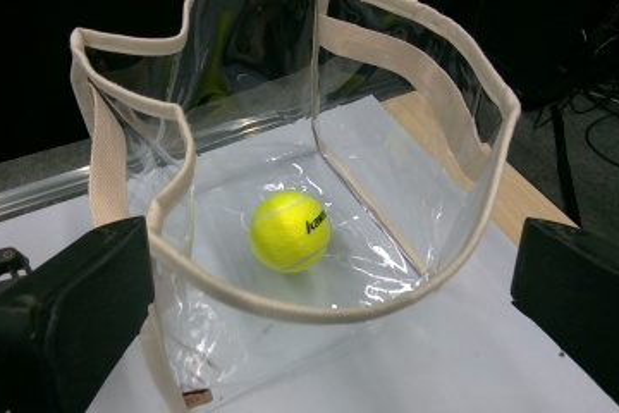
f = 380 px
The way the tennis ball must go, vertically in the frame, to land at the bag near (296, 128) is up.
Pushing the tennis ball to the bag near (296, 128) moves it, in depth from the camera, farther
